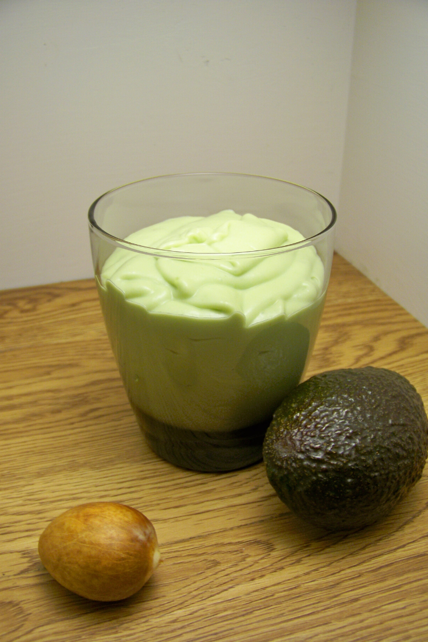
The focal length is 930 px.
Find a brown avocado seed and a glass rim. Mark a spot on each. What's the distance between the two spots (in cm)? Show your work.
Brown avocado seed: at (100, 550), depth ≈ 31.0 cm
Glass rim: at (209, 255), depth ≈ 32.6 cm
Difference across the image ≈ 10.6 cm
Depth difference = 32.6 − 31.0 = 1.6 cm
Distance = √(difference across the image² + depth difference²) = √(10.6² + 1.6²) = 10.7 cm
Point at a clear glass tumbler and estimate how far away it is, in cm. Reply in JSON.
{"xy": [209, 307], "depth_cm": 33.0}
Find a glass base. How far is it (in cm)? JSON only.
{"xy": [203, 445], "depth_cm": 36.9}
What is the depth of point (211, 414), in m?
0.356
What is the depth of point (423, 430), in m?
0.340
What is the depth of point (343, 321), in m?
0.488
